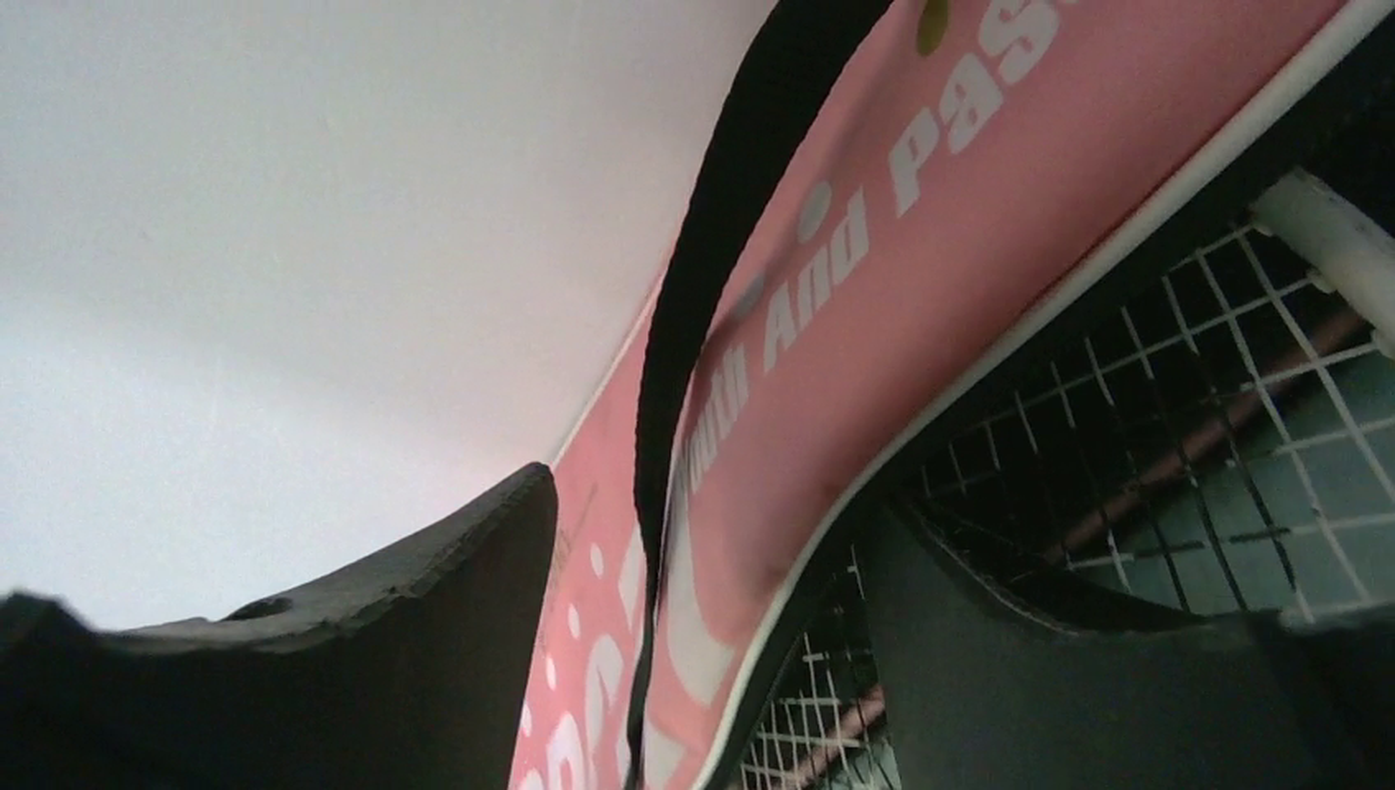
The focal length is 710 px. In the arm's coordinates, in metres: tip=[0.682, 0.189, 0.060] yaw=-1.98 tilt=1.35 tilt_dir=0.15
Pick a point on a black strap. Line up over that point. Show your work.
Black strap: pixel (811, 33)
Going straight down, the gripper lands at: (707, 480)
Offset right in the picture ≈ 0.027 m
Offset up in the picture ≈ 0.086 m
Picture right, in the arm's axes = (cos(yaw), sin(yaw)) = (cos(-1.98), sin(-1.98)) = (-0.398, -0.917)
Picture up, in the arm's axes = (-sin(yaw), cos(yaw)) = (0.917, -0.398)
Move = offset right × picture right + offset up × picture up = 0.027 × (-0.398, -0.917) + 0.086 × (0.917, -0.398) = (0.068, -0.059) m
New position = tip + move = (0.682, 0.189) + (0.068, -0.059) = (0.750, 0.130) m
Distance to move = √(0.068² + (-0.059)²) = 0.090 m
Lined up before the move (within 0.02 m)? 0.090 ≥ 0.02, so no
